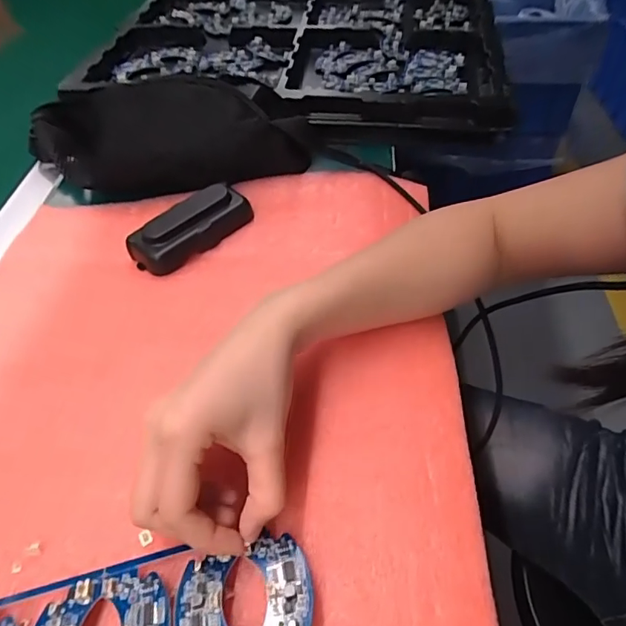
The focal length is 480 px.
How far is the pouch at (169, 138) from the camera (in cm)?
45.6
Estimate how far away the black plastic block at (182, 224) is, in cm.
41.0
